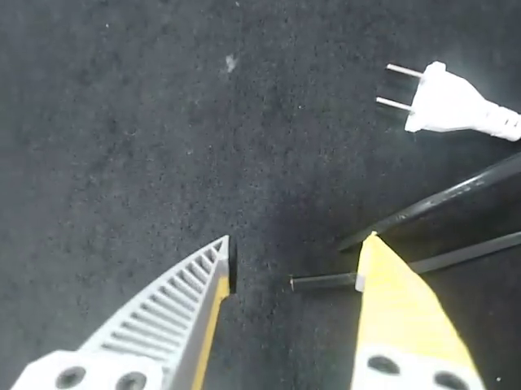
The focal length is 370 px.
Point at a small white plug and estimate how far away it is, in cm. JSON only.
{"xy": [448, 105], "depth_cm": 13.0}
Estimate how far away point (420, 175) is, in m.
0.141
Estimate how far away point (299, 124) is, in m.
0.147
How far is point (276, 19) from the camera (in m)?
0.148
